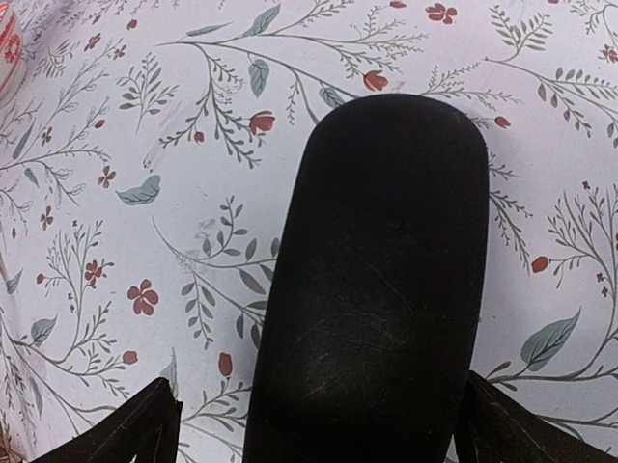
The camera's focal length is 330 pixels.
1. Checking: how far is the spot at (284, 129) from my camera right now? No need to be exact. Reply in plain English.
I'd estimate 5 inches.
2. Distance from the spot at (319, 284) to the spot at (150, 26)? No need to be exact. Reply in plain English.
The distance is about 8 inches.
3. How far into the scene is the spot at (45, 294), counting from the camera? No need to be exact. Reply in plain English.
Approximately 6 inches.
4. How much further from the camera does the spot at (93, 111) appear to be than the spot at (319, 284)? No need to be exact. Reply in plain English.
Roughly 3 inches farther from the camera.
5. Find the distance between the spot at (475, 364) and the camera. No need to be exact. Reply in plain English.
Maybe 4 inches.
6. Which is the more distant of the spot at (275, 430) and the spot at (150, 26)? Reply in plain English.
That would be the spot at (150, 26).
